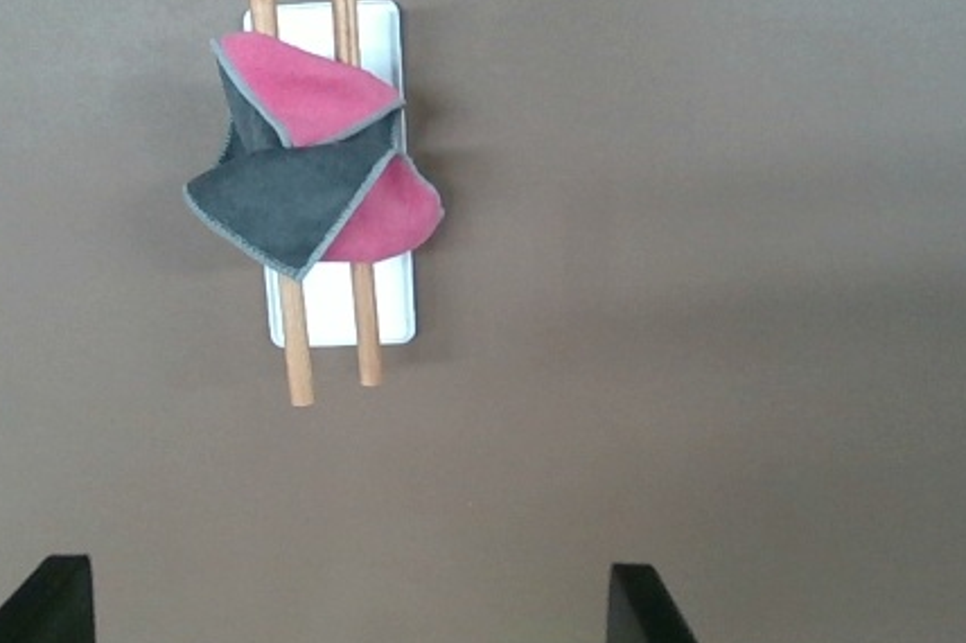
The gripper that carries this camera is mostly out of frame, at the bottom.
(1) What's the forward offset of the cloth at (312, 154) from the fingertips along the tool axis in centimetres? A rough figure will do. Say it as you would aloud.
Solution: Thirty-three centimetres.
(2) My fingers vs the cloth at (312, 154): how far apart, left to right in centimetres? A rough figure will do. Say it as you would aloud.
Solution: Four centimetres left.
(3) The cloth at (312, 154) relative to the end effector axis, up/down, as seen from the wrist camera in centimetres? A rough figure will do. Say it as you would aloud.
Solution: Ten centimetres up.
